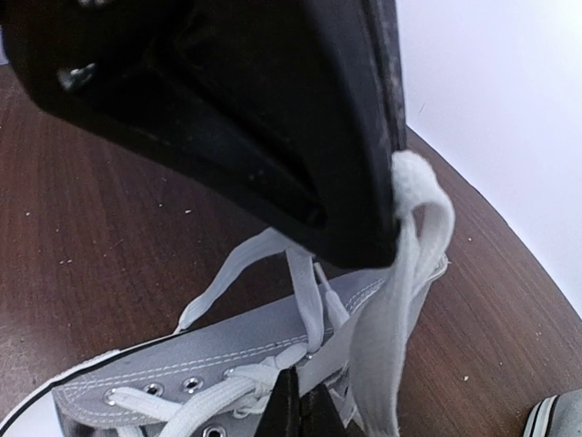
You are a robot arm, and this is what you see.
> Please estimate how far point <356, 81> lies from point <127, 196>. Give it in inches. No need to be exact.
9 inches.
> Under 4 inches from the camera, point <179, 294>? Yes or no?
No.
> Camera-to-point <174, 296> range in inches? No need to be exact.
7 inches.
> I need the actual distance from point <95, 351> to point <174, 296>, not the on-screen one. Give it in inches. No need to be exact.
2 inches.
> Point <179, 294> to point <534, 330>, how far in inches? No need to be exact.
14 inches.
